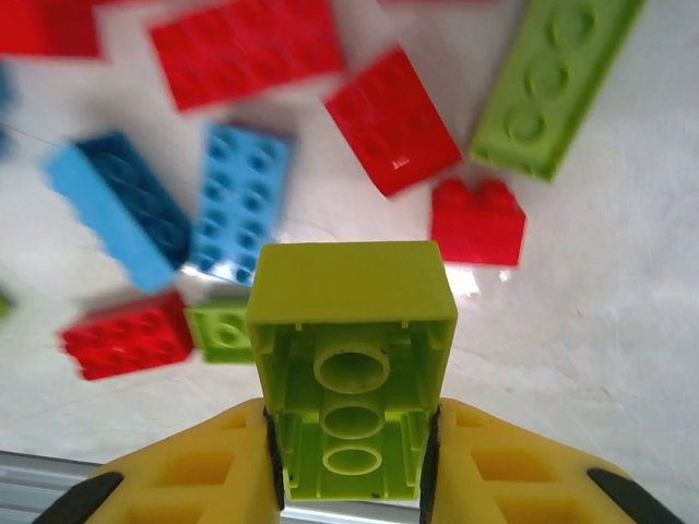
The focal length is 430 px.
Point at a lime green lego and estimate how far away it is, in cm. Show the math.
Position in the image: (569, 43)
Edges: (511, 54), (594, 98)
Apparent size = sqrt((594 - 511)**2 + (98 - 54)**2) = 94 px
Physical size ~ 3.1 cm
Distance from the camera = focal length * physical size / apparent size = 430 * 3.1 / 94 = 14.2 cm
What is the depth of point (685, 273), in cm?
17.2
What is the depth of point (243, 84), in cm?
14.9
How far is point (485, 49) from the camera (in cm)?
15.1
